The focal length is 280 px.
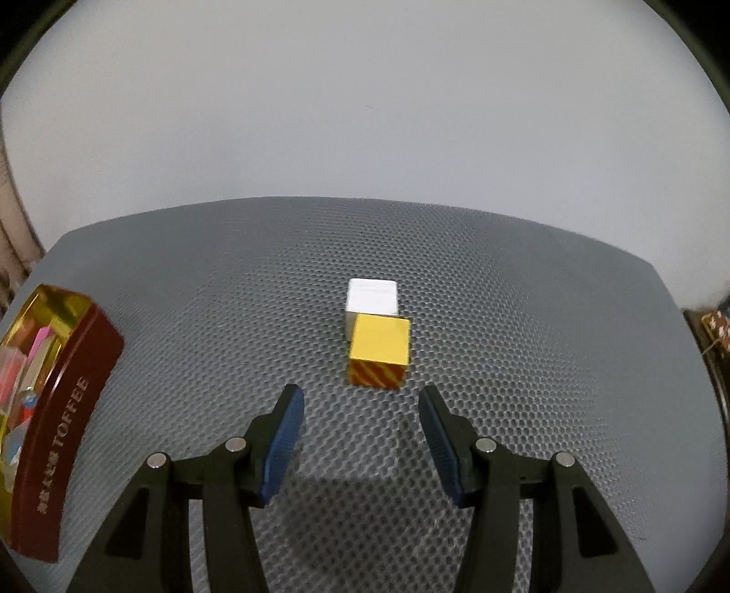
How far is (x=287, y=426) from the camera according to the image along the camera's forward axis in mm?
88

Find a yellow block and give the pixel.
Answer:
(379, 349)

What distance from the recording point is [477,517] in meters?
0.049

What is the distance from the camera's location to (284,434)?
0.084 meters

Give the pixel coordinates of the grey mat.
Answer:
(525,342)

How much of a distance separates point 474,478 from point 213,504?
0.069 metres

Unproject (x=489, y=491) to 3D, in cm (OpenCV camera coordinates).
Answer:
(3.1, 4.6, 5.4)

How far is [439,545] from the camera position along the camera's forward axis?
9.3 centimetres

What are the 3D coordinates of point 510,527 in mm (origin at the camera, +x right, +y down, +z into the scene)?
(32, 49, 42)

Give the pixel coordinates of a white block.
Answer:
(372, 297)

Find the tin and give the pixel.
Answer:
(69, 411)

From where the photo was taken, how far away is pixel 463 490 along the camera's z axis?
0.199 feet

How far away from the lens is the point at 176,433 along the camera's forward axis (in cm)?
12.7

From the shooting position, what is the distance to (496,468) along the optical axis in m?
0.062

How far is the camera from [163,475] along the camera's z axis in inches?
2.04

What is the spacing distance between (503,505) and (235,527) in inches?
2.42
